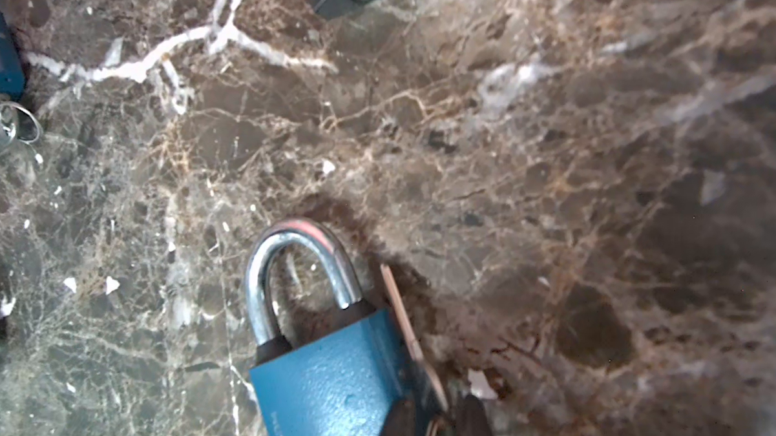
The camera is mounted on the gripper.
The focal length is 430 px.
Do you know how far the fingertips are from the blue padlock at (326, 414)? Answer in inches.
about 1 inch
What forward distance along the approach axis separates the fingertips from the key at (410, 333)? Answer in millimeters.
about 21 millimeters
